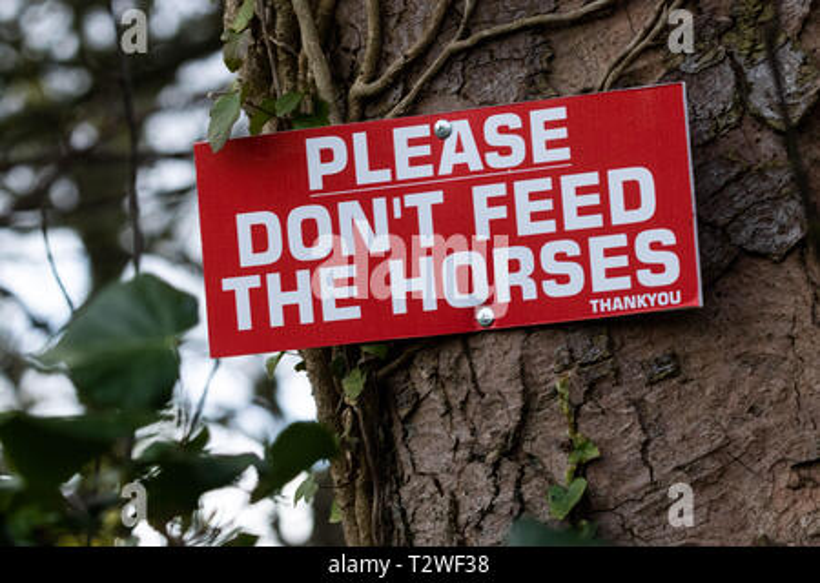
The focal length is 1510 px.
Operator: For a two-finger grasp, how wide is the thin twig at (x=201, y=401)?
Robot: Roughly 0.4 cm.
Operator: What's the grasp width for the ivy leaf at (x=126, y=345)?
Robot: Roughly 6.5 cm.
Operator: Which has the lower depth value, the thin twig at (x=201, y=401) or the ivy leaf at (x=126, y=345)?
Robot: The ivy leaf.
